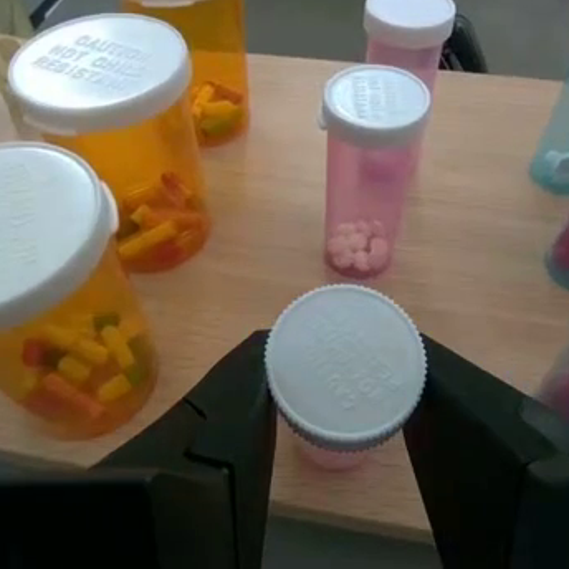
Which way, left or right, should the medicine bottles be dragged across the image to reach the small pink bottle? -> right
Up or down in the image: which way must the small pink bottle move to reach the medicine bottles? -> up
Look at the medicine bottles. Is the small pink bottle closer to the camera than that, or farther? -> closer
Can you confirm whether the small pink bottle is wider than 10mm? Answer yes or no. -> yes
